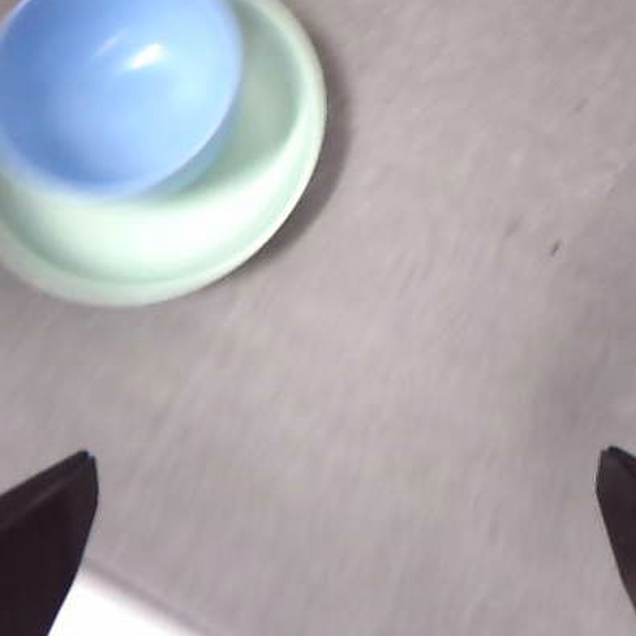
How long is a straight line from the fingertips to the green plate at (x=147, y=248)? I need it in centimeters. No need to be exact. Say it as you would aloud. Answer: thirty centimetres
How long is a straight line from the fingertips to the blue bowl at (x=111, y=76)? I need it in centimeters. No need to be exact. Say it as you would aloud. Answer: thirty-six centimetres
